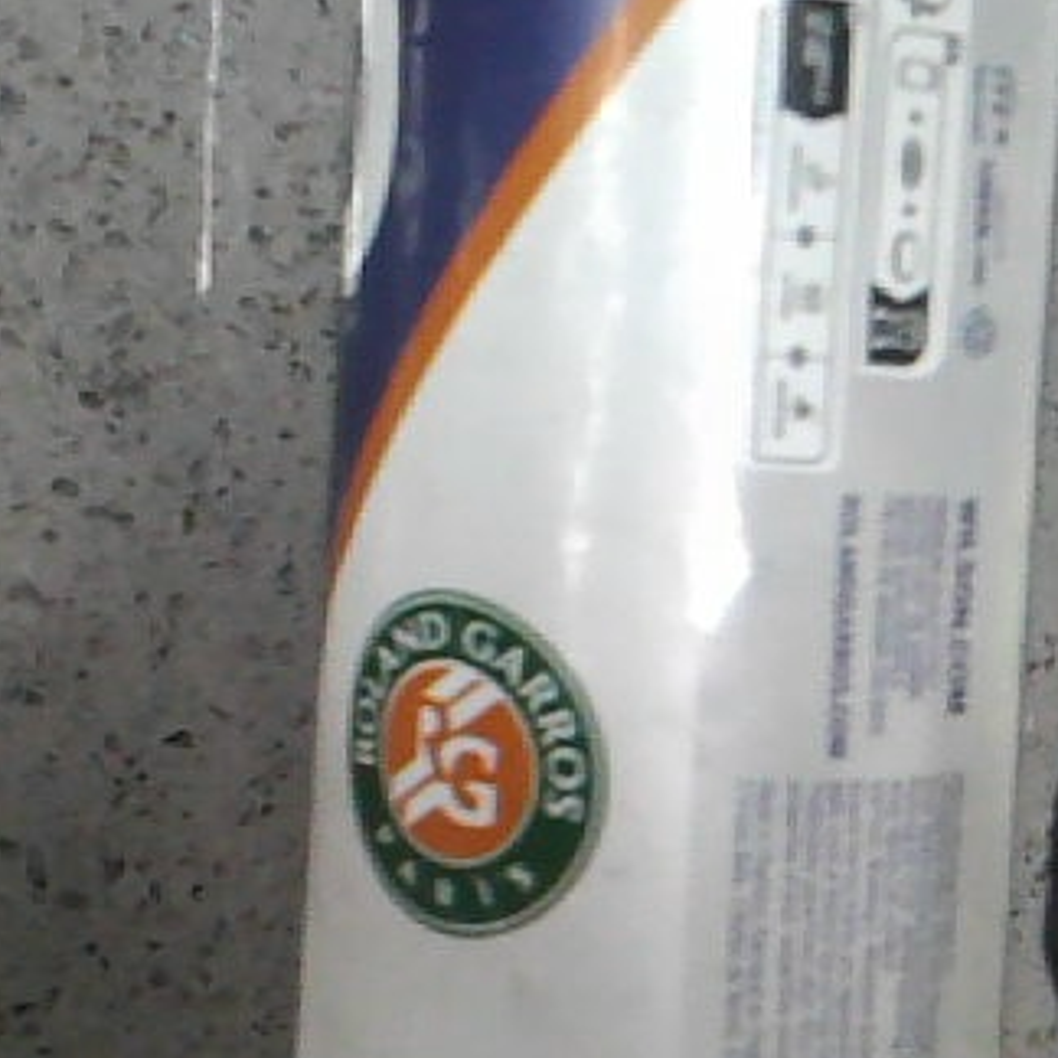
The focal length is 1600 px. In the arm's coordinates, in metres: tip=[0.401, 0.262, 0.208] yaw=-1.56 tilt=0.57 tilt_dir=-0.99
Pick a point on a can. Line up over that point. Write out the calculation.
Can: pixel (710, 119)
Going straight down, the gripper lands at: (446, 816)
Error right in the image ≈ 0.016 m
Error up in the image ≈ 0.054 m
Image right, in the arm's axes = (cos(yaw), sin(yaw)) = (cos(-1.56), sin(-1.56)) = (0.011, -1.000)
Image up, in the arm's axes = (-sin(yaw), cos(yaw)) = (1.000, 0.011)
Move = error right * image right + error up * image up = 0.016 * (0.011, -1.000) + 0.054 * (1.000, 0.011) = (0.054, -0.015) m
New position = tip + move = (0.401, 0.262) + (0.054, -0.015) = (0.455, 0.247) m
Length of the move = sqrt(0.054^2 + (-0.015)^2) = 0.056 m
Lined up to begin with (within 0.02 m)? 0.056 >= 0.02, so no
